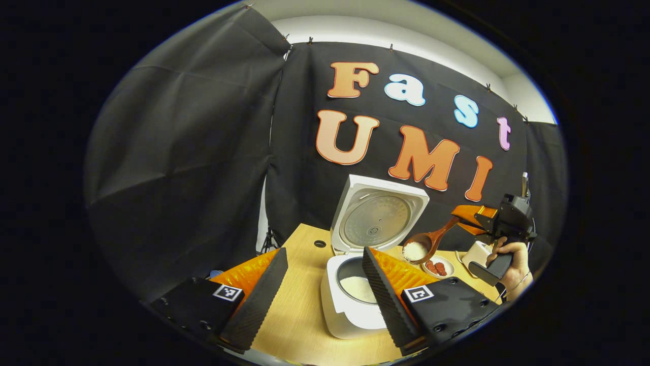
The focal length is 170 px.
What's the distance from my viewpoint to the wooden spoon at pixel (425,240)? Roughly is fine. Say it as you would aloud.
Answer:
twenty-nine centimetres
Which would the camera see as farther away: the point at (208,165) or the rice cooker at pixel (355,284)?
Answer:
the point at (208,165)
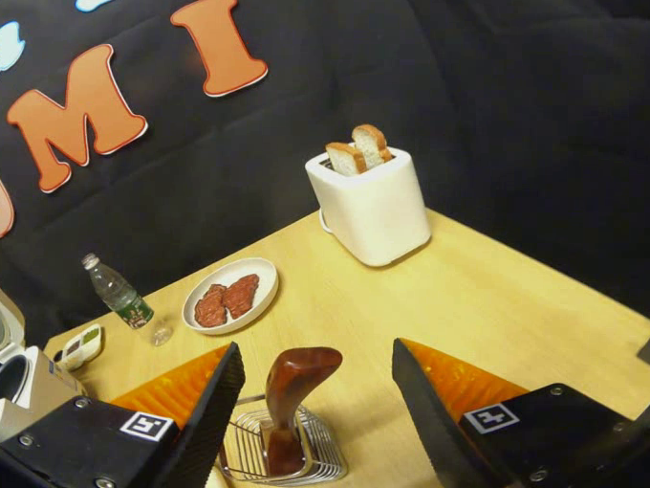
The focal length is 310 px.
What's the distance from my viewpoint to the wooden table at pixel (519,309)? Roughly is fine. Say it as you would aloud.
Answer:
twenty-eight centimetres
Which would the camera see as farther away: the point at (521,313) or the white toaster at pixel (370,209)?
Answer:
the white toaster at pixel (370,209)
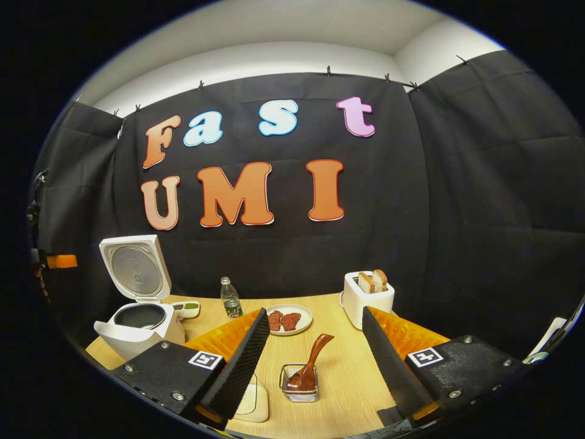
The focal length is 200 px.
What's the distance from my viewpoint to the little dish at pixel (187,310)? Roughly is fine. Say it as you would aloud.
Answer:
sixty-nine centimetres
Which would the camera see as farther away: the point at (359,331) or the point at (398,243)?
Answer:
the point at (398,243)
